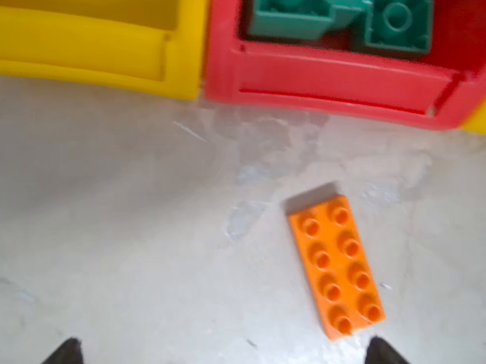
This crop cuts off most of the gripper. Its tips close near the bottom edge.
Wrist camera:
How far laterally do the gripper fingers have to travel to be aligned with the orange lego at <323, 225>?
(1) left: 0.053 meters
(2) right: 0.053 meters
(2) right: 0.053 meters
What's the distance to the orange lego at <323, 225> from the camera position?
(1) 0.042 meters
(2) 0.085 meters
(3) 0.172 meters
(3) 0.172 meters
